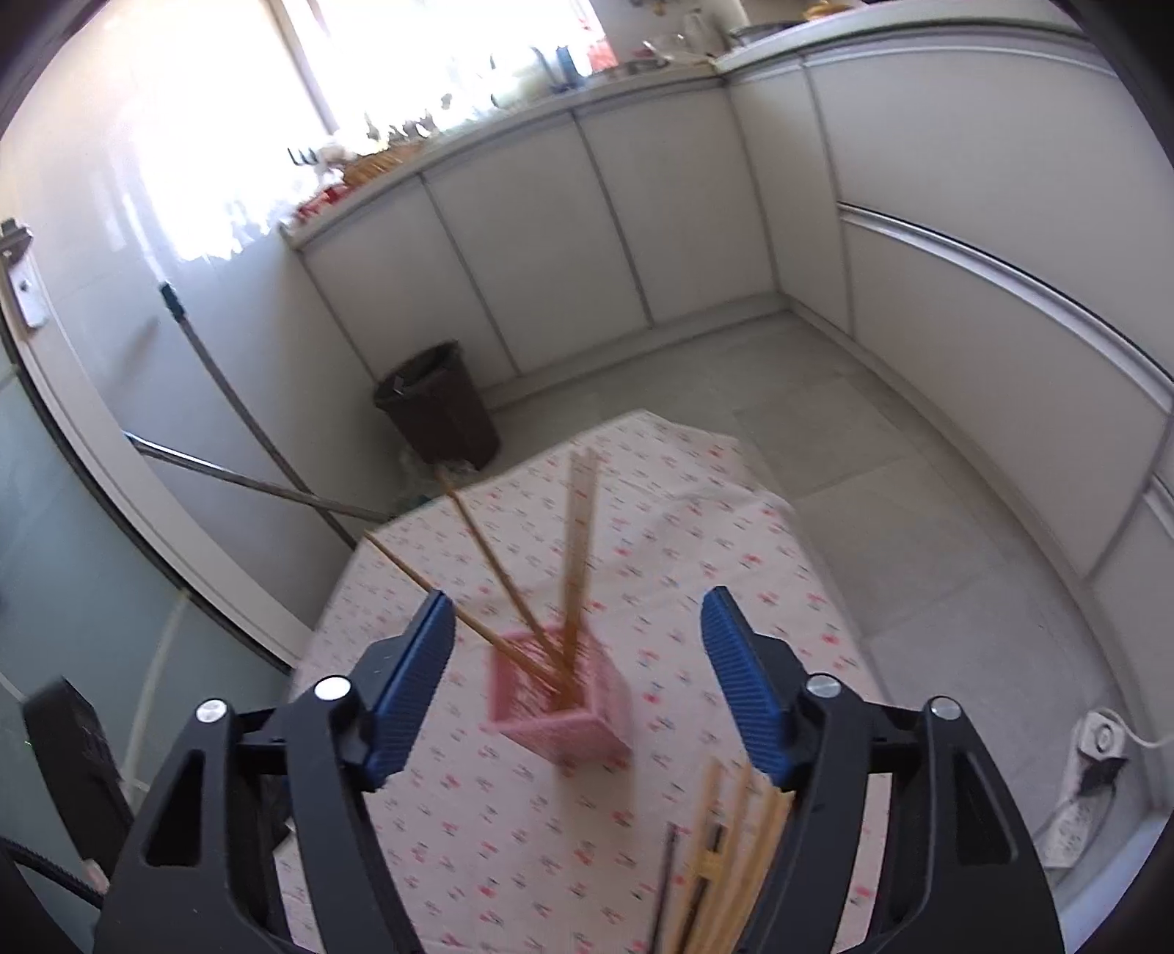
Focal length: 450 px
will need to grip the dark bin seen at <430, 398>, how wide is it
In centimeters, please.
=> About 21.4 centimeters.
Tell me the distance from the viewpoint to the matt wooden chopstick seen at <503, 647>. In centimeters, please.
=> About 29.4 centimeters.
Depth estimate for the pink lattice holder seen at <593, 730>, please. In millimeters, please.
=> About 262 millimeters.
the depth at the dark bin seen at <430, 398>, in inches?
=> About 38.4 inches.
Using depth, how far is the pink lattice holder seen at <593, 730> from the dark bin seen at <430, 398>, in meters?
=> About 0.868 meters.
